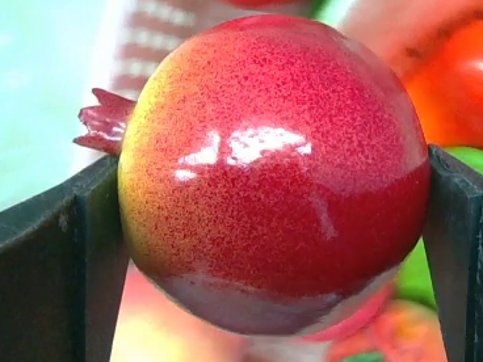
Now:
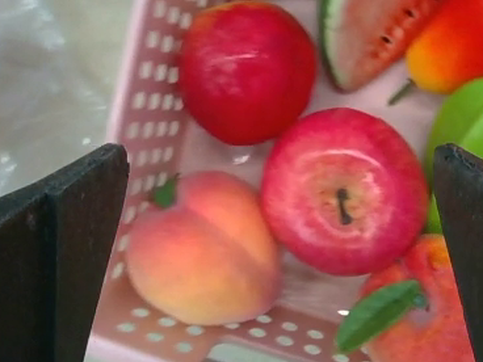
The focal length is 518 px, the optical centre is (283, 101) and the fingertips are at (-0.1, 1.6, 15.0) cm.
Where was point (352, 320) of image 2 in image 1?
out of view
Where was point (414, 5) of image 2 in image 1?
[395, 64]
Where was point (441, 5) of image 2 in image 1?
[422, 66]
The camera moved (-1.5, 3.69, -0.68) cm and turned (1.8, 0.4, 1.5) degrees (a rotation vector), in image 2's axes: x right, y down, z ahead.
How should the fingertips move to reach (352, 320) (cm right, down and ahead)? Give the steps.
Match in image 1: out of view, so can't triangulate
Depth by eye ≈ 23.0 cm
Right of the camera = (x - centre x) · depth / focal length = (352 - 283) · 23.0 / 518 = 3.1 cm
Down from the camera = (y - centre y) · depth / focal length = (320 - 101) · 23.0 / 518 = 9.7 cm
Offset = (right, down, depth) - fingertips = (3.1, 9.7, 23.0) - (-0.1, 1.6, 15.0) = (3.2, 8.1, 8.0) cm
Between the fingers? no
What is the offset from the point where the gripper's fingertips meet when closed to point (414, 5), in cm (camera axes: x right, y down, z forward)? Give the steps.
Match in image 1: (395, 64)
Lens distortion: small
With the camera's turn undone = (395, 64) rotated by (-1.8, -0.4, -1.5) degrees = (390, 78)
Parallax in y = 78 - 5 = 73 px
Pixels from centre = 78 - 101 = -23 px
Depth = (focal length · move down - pixels from centre · move ahead) / parallax = (518 · 3.69 - (-23) · (-0.68)) / 73 = (1911.42 - 15.64) / 73 = 1895.78 / 73 = 26.0 cm
Right of the camera = (x - centre x) · depth / focal length = (414 - 283) · 26.0 / 518 = 6.6 cm
Down from the camera = (y - centre y) · depth / focal length = (5 - 101) · 26.0 / 518 = -4.8 cm
Offset = (right, down, depth) - fingertips = (6.6, -4.8, 26.0) - (-0.1, 1.6, 15.0) = (6.7, -6.4, 11.0) cm
Between the fingers? no
